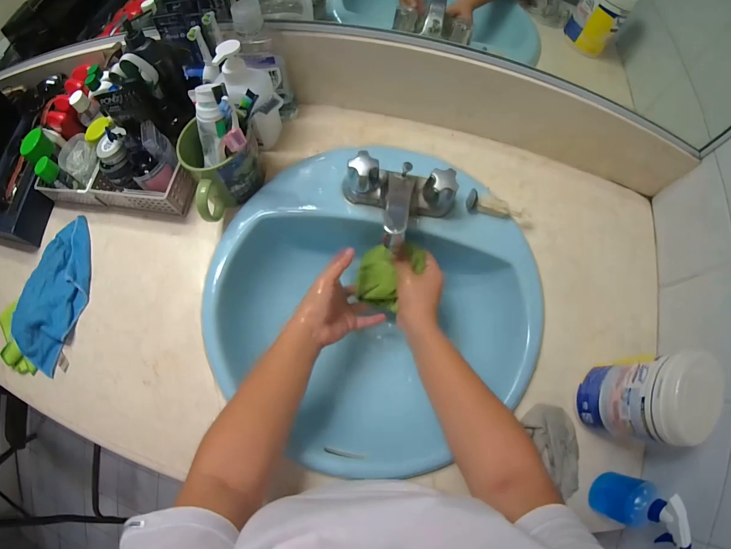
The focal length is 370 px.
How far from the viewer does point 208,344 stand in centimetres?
45.6

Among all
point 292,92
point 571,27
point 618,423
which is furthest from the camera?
point 571,27

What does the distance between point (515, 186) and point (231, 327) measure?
0.468 m

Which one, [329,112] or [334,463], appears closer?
[334,463]

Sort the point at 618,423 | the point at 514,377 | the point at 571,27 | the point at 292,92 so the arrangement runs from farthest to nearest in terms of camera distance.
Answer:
1. the point at 571,27
2. the point at 292,92
3. the point at 514,377
4. the point at 618,423

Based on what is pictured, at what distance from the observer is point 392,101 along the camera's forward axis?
54.4 centimetres

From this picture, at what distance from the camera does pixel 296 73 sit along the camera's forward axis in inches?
20.53

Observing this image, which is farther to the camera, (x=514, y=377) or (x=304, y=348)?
(x=514, y=377)

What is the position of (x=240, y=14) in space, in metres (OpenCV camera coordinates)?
(-0.161, -0.328, 0.364)

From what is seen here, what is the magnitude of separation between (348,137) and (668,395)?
552 millimetres

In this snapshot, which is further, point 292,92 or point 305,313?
point 292,92

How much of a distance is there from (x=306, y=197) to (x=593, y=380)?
1.553ft

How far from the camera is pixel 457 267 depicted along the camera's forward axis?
1.833ft

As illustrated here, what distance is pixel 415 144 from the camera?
55.5cm

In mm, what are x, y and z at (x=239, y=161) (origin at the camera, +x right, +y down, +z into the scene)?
(-159, -143, 434)

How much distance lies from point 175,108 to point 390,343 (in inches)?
19.48

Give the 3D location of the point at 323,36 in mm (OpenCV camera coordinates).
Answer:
(-61, -324, 428)

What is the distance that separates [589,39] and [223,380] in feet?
3.235

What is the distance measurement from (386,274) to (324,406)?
7.94 inches

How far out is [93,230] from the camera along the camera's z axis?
51.0 centimetres

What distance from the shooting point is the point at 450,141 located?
1.825 ft

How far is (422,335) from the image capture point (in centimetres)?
42.5

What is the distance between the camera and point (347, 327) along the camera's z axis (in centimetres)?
48.1
